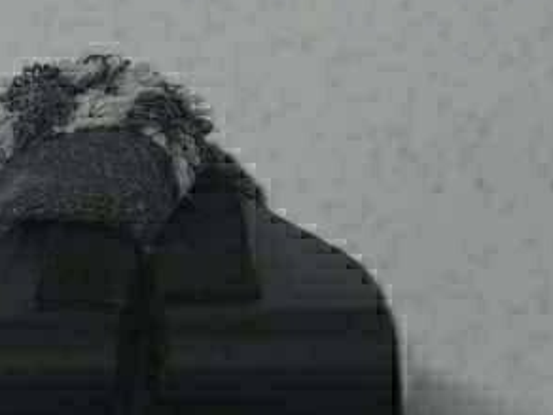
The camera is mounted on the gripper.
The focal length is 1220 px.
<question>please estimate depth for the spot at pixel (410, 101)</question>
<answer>Roughly 28.6 centimeters</answer>
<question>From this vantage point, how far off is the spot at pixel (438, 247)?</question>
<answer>Roughly 26.3 centimeters</answer>
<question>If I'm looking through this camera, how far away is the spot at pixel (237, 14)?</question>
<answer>Roughly 32.5 centimeters</answer>
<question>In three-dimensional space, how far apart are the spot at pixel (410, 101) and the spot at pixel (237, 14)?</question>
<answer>Roughly 6.4 centimeters</answer>
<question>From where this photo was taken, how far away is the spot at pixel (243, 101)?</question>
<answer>Roughly 30.9 centimeters</answer>
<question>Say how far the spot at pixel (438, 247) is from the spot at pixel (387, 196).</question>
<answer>Roughly 1.9 centimeters</answer>
